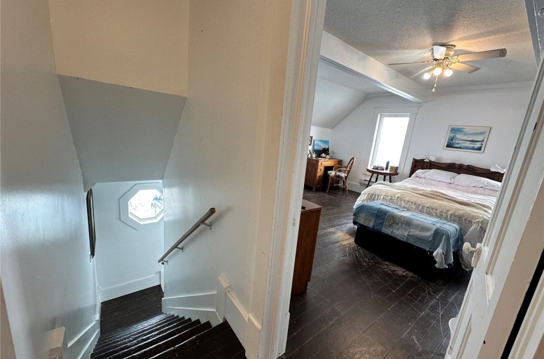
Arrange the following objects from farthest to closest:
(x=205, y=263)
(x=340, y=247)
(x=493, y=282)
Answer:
(x=340, y=247) → (x=205, y=263) → (x=493, y=282)

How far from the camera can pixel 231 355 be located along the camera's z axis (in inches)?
49.7

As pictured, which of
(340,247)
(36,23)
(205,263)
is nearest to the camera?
(36,23)

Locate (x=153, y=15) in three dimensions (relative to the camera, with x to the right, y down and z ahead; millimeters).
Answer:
(-896, -1234, 1629)

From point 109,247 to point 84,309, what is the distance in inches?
99.3

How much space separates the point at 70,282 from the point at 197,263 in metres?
0.89

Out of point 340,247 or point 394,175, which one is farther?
point 394,175

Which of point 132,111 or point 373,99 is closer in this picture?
point 132,111

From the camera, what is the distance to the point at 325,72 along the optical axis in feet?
12.9

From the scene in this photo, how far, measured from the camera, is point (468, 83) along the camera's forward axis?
383cm

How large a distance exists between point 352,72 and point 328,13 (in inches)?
42.8

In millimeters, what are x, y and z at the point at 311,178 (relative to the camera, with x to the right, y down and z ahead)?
(1011, -25, 5547)

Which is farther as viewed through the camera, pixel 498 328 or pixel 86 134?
pixel 86 134

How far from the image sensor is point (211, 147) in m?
1.58

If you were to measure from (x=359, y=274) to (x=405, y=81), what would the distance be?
342 cm

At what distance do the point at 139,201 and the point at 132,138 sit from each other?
2554 millimetres

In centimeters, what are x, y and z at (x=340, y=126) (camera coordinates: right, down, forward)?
(194, -149, 607)

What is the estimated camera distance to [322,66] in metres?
3.58

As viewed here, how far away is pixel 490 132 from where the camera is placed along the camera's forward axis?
12.8ft

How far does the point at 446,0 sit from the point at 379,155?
4117mm

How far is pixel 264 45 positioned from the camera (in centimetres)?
98

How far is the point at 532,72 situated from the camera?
3.07 metres

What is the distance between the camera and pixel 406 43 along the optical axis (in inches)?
100
